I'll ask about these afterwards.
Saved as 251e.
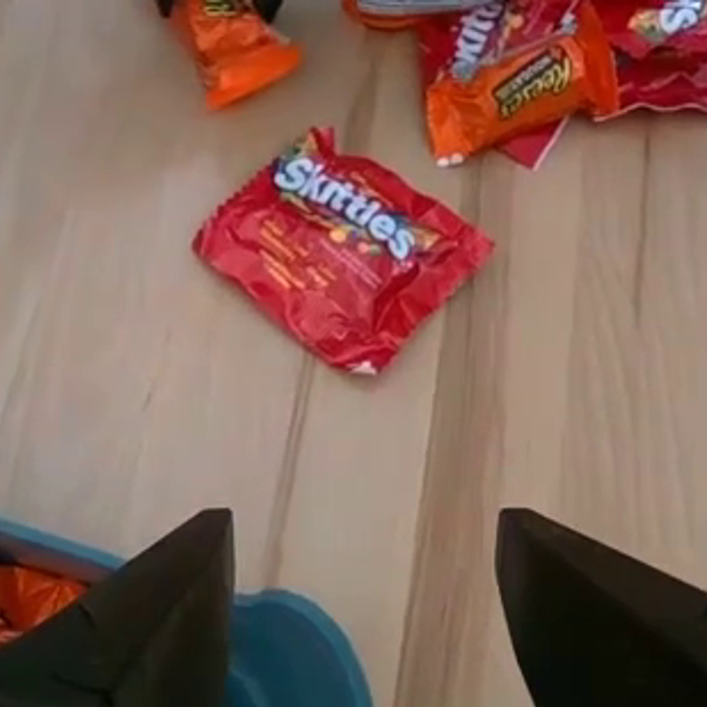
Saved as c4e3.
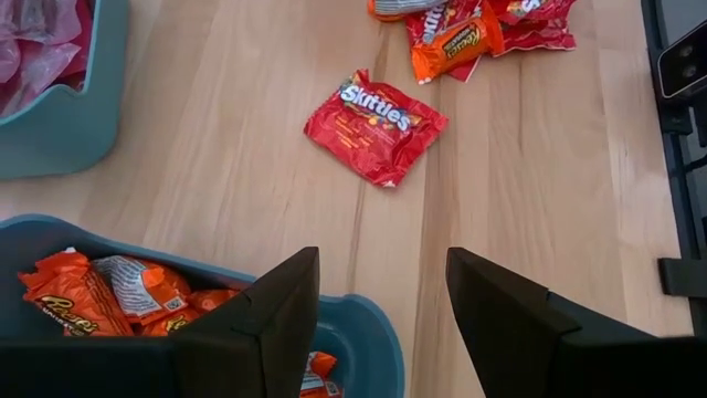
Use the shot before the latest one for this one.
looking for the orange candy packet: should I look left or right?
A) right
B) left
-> B)
